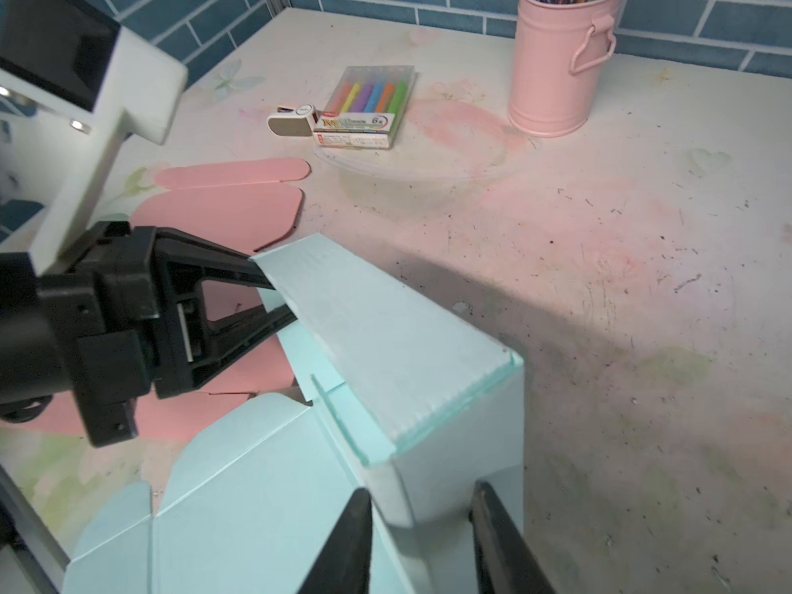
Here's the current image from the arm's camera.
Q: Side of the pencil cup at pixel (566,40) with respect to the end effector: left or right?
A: Right
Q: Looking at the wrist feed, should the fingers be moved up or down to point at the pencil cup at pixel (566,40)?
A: Up
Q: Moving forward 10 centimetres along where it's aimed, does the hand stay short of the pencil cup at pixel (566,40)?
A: Yes
